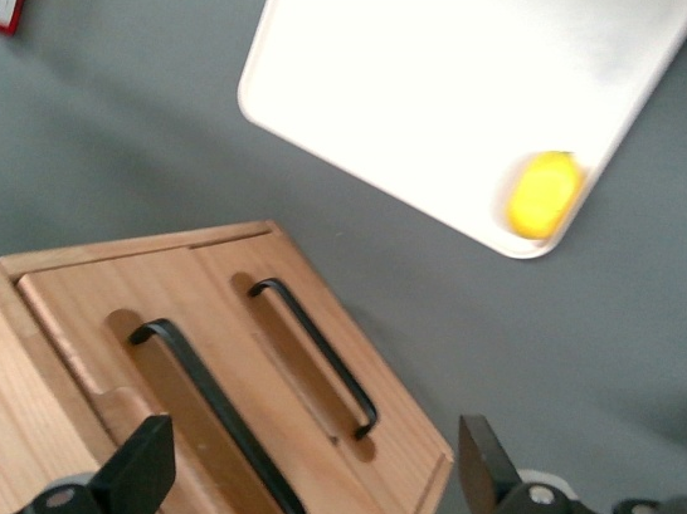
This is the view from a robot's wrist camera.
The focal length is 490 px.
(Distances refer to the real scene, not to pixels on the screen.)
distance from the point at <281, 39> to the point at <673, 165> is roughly 404 mm
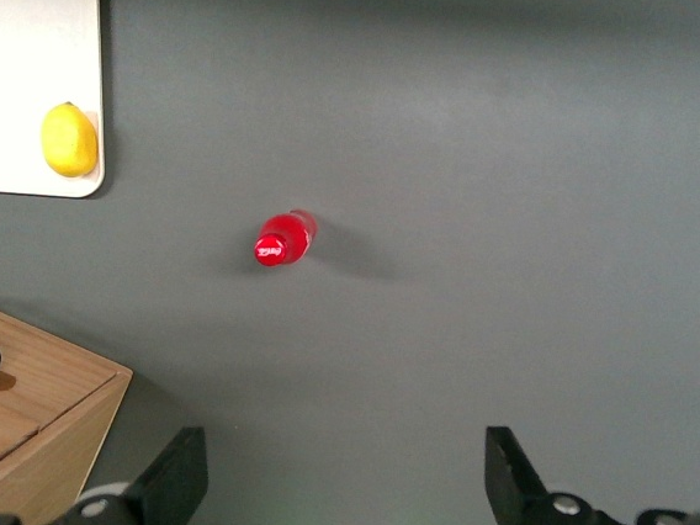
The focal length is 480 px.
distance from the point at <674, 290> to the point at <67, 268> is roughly 802 mm
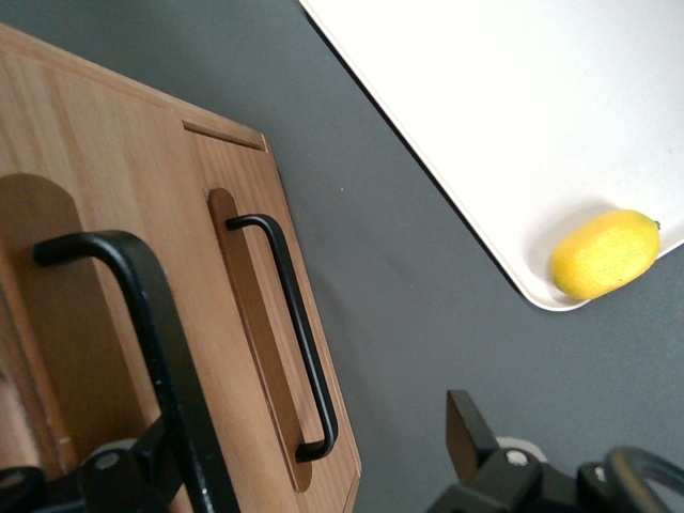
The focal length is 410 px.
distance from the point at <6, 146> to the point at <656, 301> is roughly 427 mm
